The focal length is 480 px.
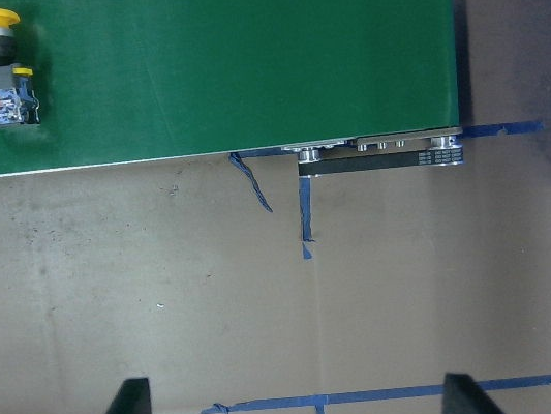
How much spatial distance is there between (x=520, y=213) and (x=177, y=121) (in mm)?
317

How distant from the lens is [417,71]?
0.357 metres

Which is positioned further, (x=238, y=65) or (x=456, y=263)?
(x=456, y=263)

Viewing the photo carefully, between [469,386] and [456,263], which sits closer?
[469,386]

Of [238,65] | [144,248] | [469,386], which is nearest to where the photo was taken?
[469,386]

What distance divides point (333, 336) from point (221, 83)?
0.832ft

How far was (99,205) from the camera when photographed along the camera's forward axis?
0.431 meters

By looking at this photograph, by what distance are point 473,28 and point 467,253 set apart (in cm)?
19.8

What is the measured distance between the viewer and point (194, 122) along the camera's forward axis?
35.7 centimetres

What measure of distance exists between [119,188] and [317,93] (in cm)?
19.8

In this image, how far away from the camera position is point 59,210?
430mm

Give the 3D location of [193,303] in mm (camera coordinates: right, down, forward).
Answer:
(-76, 90, 446)

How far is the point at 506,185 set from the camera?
44.2 centimetres

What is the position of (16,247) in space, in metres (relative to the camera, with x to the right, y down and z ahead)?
(-0.238, 0.037, 0.433)

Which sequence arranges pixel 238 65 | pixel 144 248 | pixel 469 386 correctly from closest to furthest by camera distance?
pixel 469 386 < pixel 238 65 < pixel 144 248

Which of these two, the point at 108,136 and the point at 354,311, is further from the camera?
the point at 354,311

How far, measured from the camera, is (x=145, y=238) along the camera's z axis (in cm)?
43.6

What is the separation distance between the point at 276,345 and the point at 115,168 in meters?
0.221

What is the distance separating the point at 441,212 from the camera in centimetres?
44.3

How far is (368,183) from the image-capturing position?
43.7cm

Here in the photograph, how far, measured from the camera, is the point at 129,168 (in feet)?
1.403

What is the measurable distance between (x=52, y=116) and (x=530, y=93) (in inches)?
15.77

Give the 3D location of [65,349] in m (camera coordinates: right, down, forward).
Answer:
(-0.199, 0.135, 0.447)
